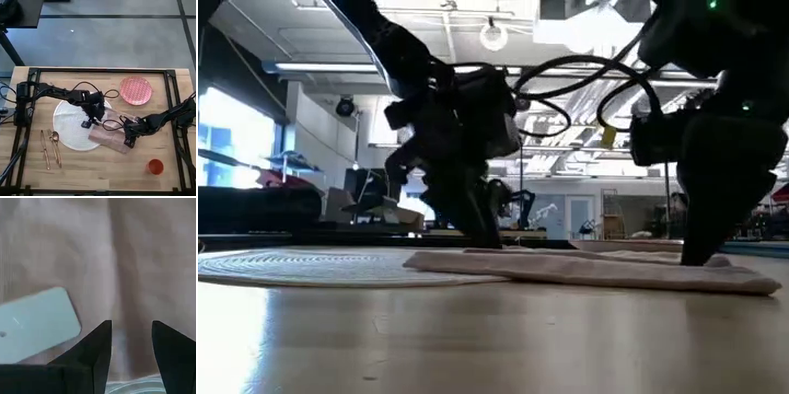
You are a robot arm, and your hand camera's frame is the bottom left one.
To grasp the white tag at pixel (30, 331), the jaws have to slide left.
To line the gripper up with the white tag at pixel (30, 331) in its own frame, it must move 0.2 centimeters down.
